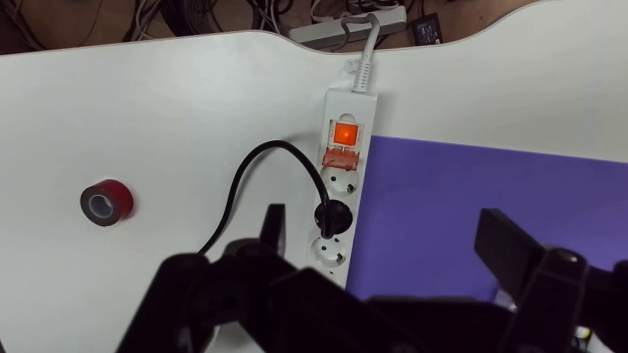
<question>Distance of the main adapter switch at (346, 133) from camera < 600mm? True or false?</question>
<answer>true</answer>
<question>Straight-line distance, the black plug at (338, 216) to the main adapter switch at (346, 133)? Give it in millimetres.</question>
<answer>about 86mm</answer>
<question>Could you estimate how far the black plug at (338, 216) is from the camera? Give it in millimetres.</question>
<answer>about 370mm</answer>
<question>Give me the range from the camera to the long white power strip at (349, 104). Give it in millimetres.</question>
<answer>about 332mm</answer>
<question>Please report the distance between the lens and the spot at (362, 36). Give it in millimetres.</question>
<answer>about 972mm</answer>
